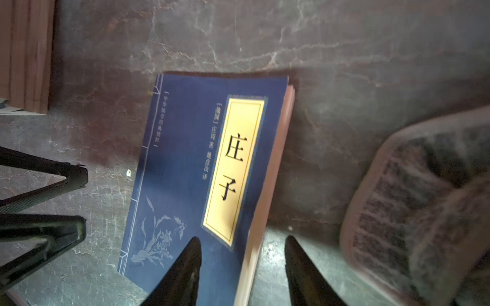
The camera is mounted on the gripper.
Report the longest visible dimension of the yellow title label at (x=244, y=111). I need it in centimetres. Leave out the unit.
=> 9.3
